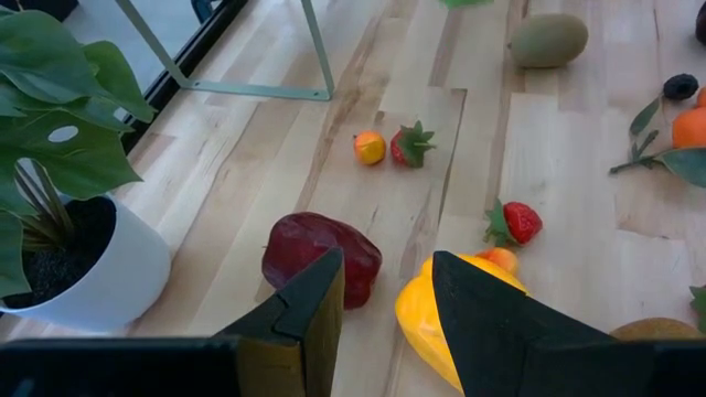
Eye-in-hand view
> Which of the yellow pepper at [421, 317] or the maroon fruit at [295, 247] would a right-to-left scan of the image pass over second? Return JSON.
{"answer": "the maroon fruit"}
> If objects were handed over in order from the top of the image to the bottom, which of the yellow pepper at [421, 317] or the maroon fruit at [295, 247] would be handed over last? Return JSON.
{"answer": "the yellow pepper"}
> A crop window is centered on the yellow pepper at [421, 317]. To re-center it on the maroon fruit at [295, 247], which way should it slide, left or right? Return JSON.
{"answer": "left"}
